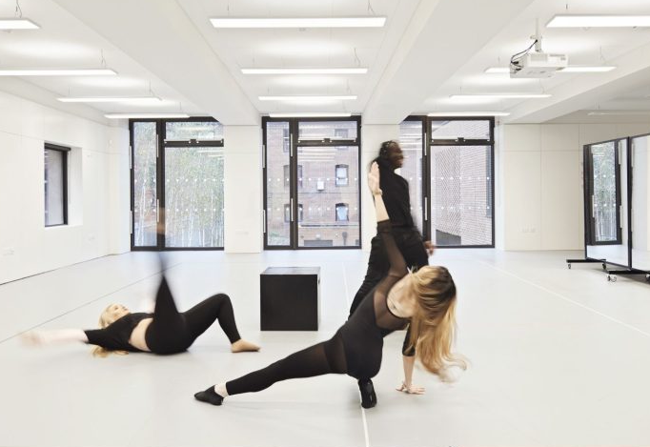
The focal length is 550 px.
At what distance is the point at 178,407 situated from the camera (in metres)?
3.11

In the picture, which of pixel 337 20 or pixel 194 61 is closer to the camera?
pixel 337 20

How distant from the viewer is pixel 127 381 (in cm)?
357

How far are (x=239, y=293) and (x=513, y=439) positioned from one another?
475 centimetres

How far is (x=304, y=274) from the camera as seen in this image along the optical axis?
485 cm

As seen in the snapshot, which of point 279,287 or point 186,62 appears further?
point 186,62

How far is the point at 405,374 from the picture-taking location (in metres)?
3.30

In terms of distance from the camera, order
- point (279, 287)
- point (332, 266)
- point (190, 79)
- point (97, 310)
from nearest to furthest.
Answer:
point (279, 287)
point (97, 310)
point (190, 79)
point (332, 266)

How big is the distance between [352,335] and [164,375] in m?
1.60

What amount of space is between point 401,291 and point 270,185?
10.9 meters

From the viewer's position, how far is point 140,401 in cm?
321

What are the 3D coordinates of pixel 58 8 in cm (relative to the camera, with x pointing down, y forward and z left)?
(-228, 580, 282)

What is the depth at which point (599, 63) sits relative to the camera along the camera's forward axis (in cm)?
842

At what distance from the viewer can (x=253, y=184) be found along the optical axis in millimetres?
12647

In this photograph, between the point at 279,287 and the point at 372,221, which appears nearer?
the point at 279,287

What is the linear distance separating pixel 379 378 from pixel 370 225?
9387 millimetres

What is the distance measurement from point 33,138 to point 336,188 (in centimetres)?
678

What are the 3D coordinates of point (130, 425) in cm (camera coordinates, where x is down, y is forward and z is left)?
(105, 285, 102)

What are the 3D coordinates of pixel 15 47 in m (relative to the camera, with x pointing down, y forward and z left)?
(-2.30, 7.15, 4.04)

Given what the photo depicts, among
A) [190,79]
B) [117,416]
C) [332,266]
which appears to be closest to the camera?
[117,416]

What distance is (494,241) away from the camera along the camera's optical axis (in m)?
13.5

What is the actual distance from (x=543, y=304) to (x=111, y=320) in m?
4.49

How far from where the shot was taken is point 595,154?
896 cm
